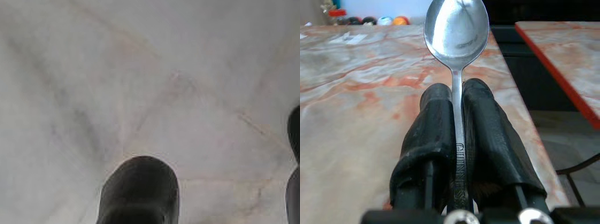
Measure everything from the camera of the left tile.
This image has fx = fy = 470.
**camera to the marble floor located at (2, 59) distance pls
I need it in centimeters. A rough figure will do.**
68cm

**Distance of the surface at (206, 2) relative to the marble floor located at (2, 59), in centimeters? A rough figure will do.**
29cm

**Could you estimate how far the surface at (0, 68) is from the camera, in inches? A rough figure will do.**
27in

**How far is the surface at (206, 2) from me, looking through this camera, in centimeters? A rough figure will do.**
60cm

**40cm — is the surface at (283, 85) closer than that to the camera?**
no

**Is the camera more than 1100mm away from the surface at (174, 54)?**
no

